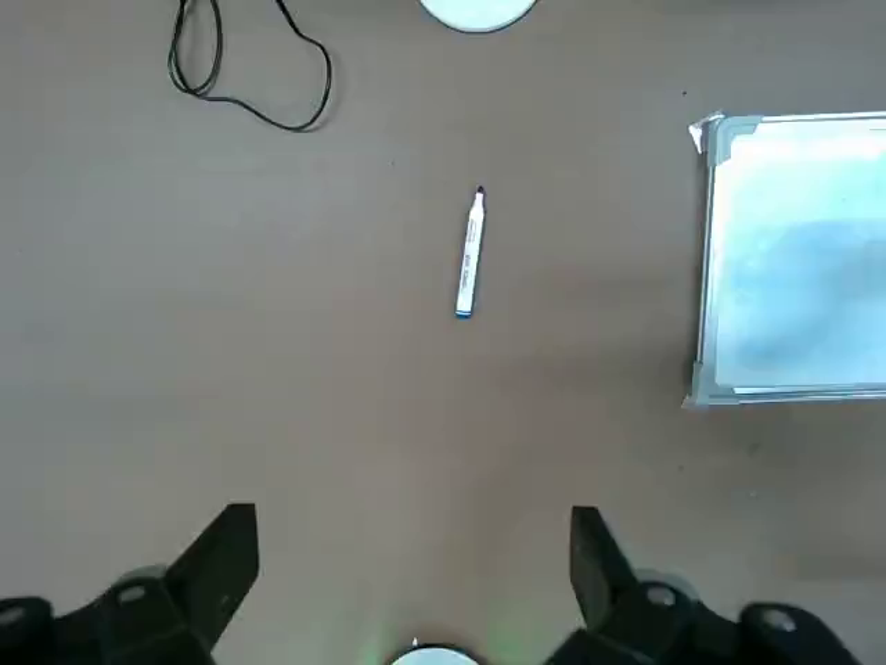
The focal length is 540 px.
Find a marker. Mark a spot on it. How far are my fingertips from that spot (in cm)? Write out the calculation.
Where the fingertips would meet: at (417, 514), depth: about 15.6 cm
Marker: at (471, 254), depth: about 56.4 cm
Ahead = object depth - fingertip depth = 56.4 - 15.6 = 40.8 cm
Right of the fingertips: about 3.5 cm
Down from the fingertips: about -14.1 cm
Distance = sqrt(ahead^2 + right^2 + down^2) = sqrt(40.8^2 + 3.5^2 + (-14.1)^2) = 43.3 cm
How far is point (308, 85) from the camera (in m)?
0.541
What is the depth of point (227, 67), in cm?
53.9
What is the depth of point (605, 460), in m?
0.615
